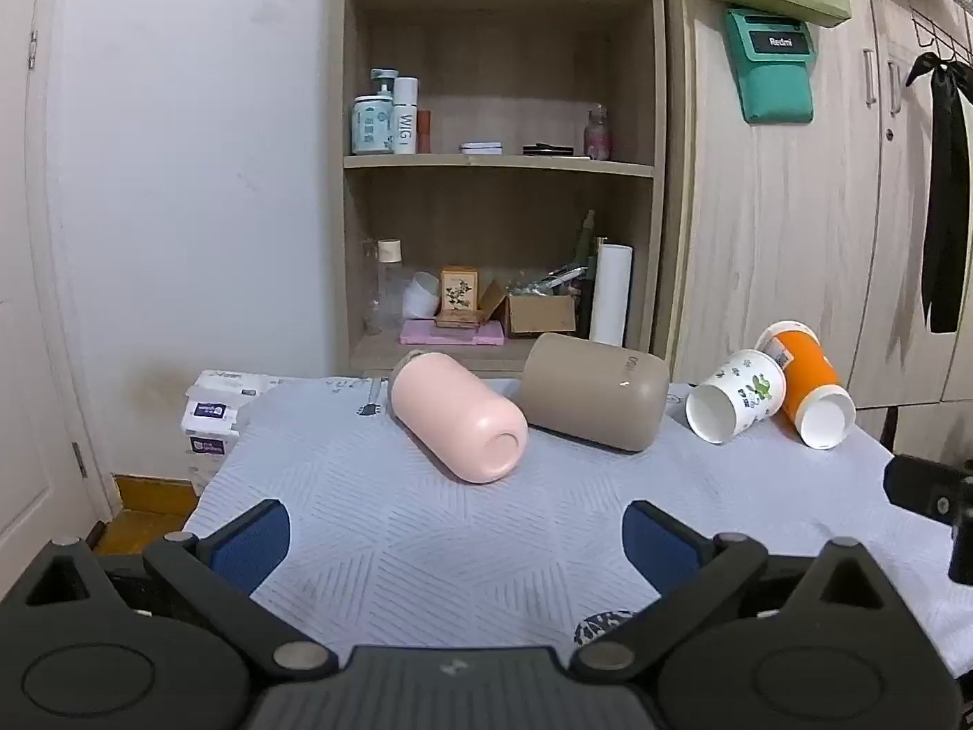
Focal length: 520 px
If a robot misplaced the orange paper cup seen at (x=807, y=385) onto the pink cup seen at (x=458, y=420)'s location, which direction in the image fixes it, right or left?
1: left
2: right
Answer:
2: right
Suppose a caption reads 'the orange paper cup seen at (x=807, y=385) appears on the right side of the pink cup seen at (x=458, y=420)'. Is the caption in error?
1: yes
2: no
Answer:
2: no
